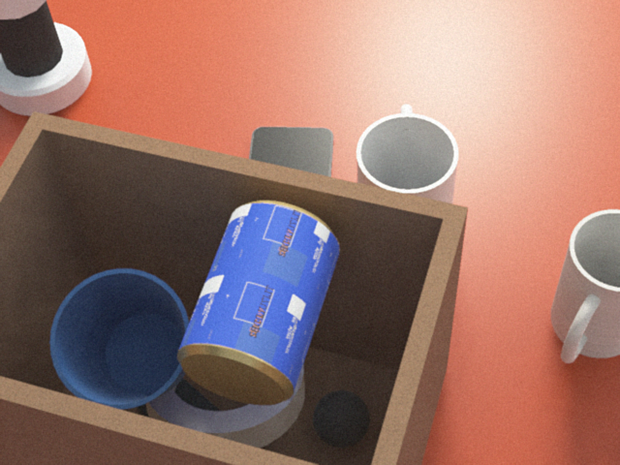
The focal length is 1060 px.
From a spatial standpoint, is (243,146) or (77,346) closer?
(77,346)

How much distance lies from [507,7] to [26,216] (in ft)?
1.848

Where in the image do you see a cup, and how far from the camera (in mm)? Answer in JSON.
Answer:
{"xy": [119, 338], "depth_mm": 744}

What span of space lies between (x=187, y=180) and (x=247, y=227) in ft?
0.246

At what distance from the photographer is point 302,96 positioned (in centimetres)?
101.1

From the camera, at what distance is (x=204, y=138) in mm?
987

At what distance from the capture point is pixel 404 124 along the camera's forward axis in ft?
2.835

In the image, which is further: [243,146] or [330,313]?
[243,146]

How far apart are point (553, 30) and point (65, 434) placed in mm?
653

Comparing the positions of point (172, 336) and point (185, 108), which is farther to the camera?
point (185, 108)

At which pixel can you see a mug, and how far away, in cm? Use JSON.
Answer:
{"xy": [587, 292], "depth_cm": 77.6}

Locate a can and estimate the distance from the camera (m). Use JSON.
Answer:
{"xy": [260, 303], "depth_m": 0.626}

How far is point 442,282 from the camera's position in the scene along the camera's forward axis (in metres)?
0.631

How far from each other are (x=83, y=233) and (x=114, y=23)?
0.338m

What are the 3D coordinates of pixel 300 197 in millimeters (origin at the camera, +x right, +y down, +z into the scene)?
(-6, -23, 685)

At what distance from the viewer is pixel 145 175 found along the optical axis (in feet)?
2.364

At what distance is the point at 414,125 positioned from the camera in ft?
2.834

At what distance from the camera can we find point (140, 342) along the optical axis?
0.743m

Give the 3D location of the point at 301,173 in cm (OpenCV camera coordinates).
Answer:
(-0.5, -3.8, 68.1)

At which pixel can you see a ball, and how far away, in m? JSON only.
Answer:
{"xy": [341, 418], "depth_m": 0.775}

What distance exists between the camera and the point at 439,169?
2.917 feet
